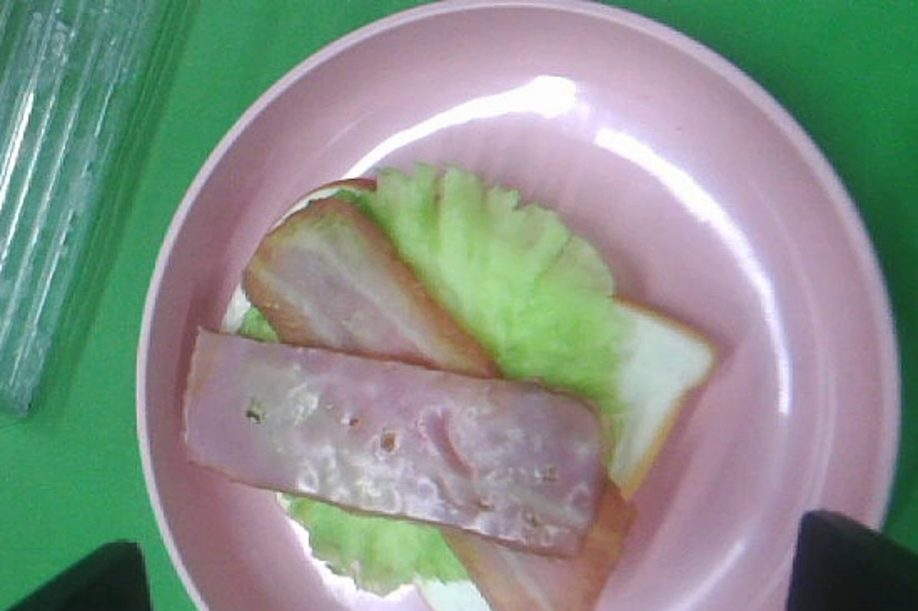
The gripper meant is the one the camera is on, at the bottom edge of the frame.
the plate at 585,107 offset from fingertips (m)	right 0.039, then up 0.058, then forward 0.140
